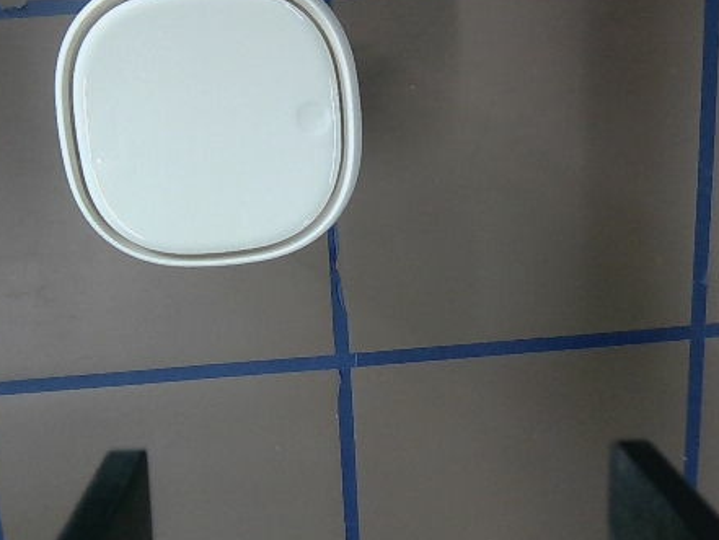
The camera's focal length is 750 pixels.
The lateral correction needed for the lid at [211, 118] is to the left.
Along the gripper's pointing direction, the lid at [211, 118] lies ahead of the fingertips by 17.4 centimeters.
